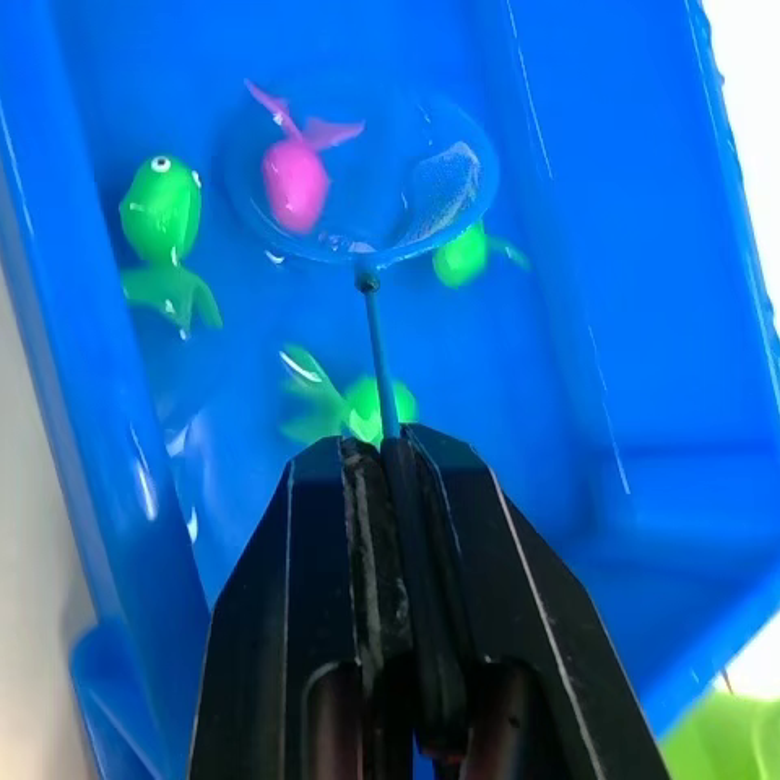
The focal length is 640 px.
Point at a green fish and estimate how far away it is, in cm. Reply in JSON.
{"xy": [160, 210], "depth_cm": 14.7}
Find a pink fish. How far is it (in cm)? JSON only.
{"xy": [298, 182], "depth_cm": 16.4}
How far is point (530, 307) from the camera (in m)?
0.23
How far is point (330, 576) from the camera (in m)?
0.06
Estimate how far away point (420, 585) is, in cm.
6.5
